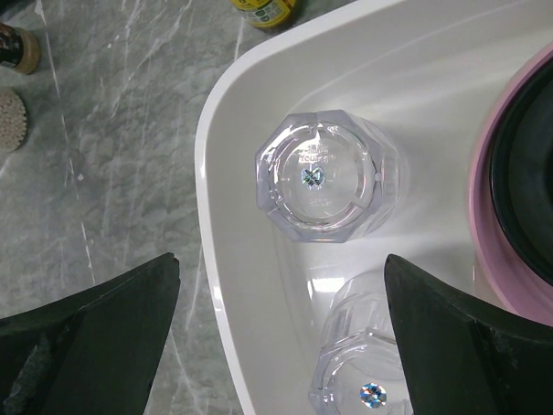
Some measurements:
Are my fingertips within 10 inches of the white tray near [421, 68]? Yes
